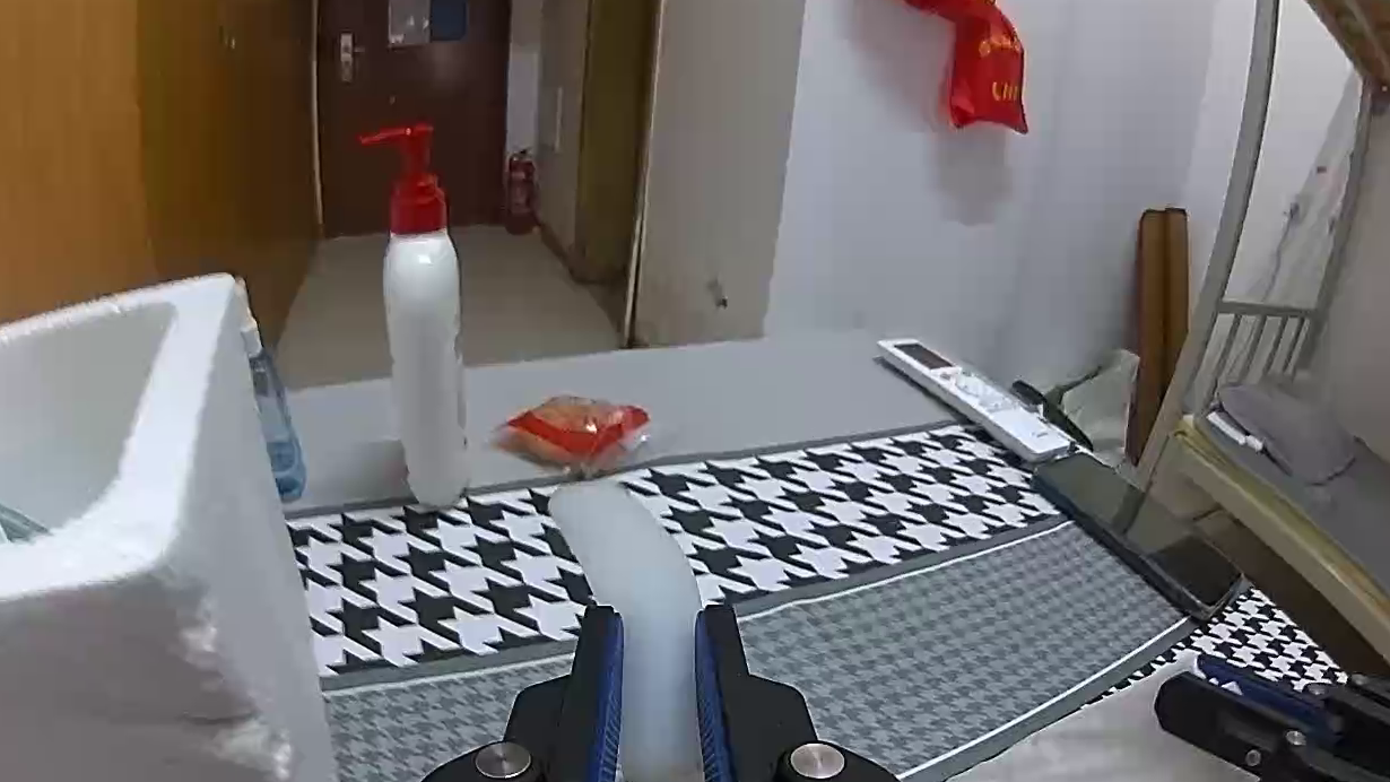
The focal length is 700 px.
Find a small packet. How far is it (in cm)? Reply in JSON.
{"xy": [572, 432], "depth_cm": 41.1}
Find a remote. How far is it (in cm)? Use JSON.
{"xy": [943, 376], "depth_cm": 53.2}
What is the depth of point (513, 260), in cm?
318.2
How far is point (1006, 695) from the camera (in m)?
0.280
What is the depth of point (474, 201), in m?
3.618
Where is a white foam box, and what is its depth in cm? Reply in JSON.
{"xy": [76, 667], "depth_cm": 9.0}
